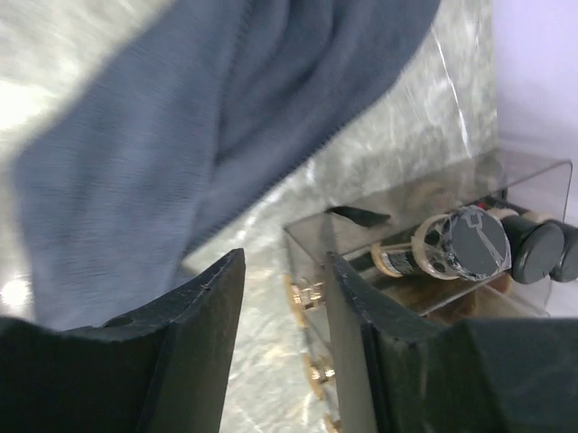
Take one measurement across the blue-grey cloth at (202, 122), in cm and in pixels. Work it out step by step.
Real size ≈ 11.1 cm
Opposite edges: (130, 45), (265, 190)
Apparent size = √((265 - 130)² + (190 - 45)²) = 198 px
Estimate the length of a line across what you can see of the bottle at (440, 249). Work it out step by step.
Real size ≈ 3.9 cm
Opposite edges: (440, 214), (440, 279)
Apparent size = 279 - 214 = 65 px
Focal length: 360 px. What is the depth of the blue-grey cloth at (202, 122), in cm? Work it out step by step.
Depth = focal length × real size / apparent size = 360 × 11.1 / 198 = 20.2 cm
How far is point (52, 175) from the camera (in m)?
0.177
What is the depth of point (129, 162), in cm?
18.6
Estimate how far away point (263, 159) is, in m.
0.220
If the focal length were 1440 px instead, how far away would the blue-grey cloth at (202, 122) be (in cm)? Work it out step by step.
Depth = focal length × real size / apparent size = 1440 × 11.1 / 198 = 80.7 cm
